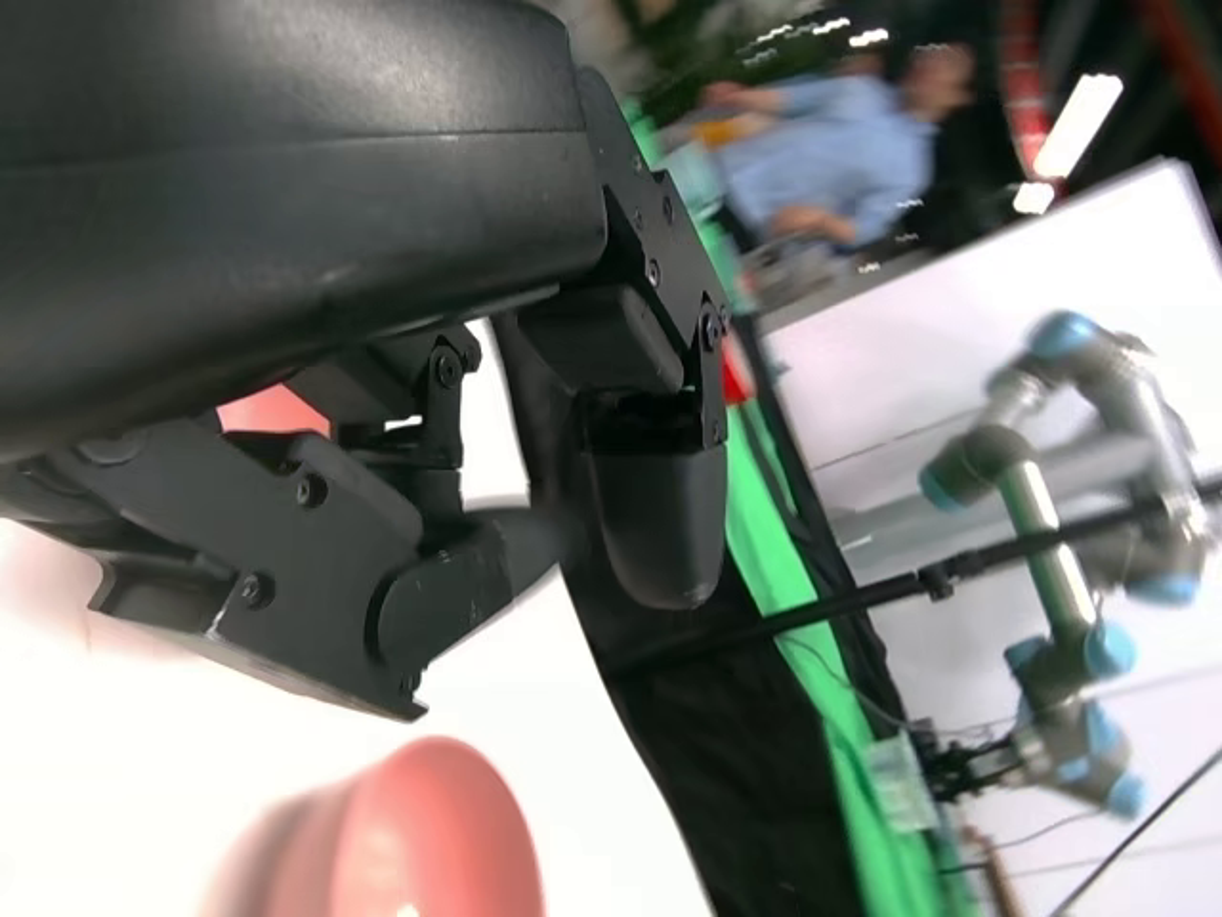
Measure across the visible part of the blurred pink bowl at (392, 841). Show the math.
True size ≈ 10.2 cm
Edges: (252, 826), (527, 826)
Size in the image = 527 − 252 = 275 px
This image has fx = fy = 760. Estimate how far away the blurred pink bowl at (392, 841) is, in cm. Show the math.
Depth = focal length × true size ÷ size in the image = 760 × 10.2 ÷ 275 = 28.2 cm
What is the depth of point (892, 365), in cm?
215.1
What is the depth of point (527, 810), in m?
0.43
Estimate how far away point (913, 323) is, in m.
2.10
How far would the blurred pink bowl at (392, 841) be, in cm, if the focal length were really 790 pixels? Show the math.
Depth = focal length × true size ÷ size in the image = 790 × 10.2 ÷ 275 = 29.3 cm
